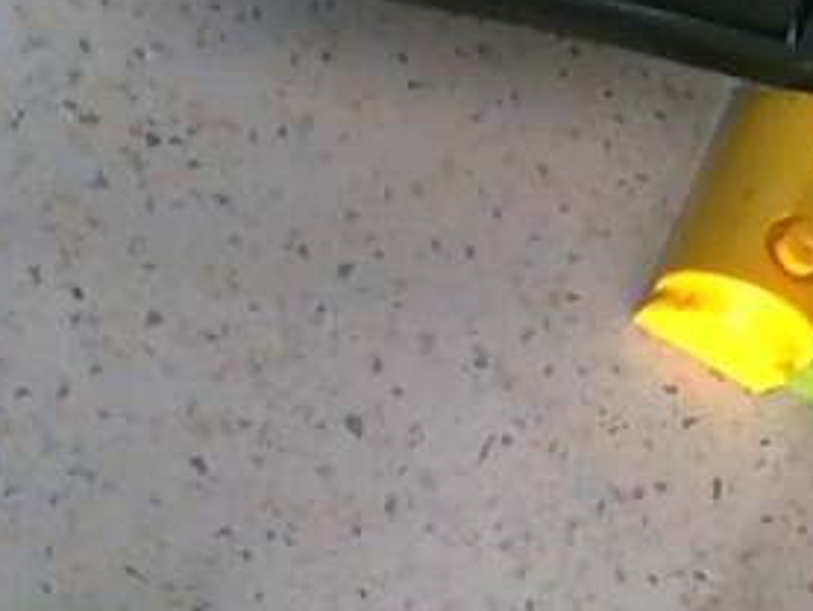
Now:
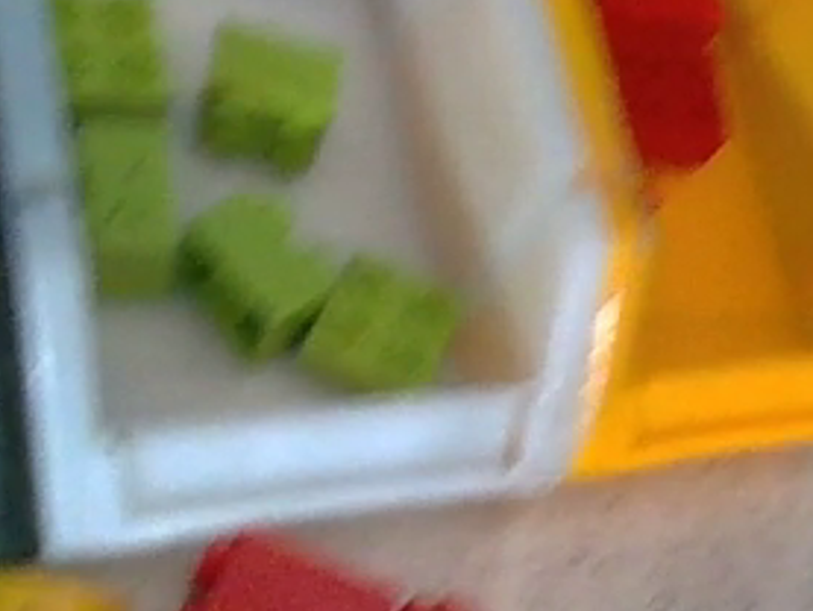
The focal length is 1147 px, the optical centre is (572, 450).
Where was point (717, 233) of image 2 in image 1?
out of view
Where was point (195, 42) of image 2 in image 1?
out of view
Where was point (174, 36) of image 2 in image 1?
out of view
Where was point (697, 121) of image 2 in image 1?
out of view
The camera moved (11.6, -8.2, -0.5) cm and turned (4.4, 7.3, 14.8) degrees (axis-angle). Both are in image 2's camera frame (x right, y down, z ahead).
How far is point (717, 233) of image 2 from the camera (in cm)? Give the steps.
Match in image 1: out of view, so can't triangulate
Depth ≈ 36.9 cm
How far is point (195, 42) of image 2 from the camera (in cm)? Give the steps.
Match in image 1: out of view, so can't triangulate
Depth ≈ 31.5 cm
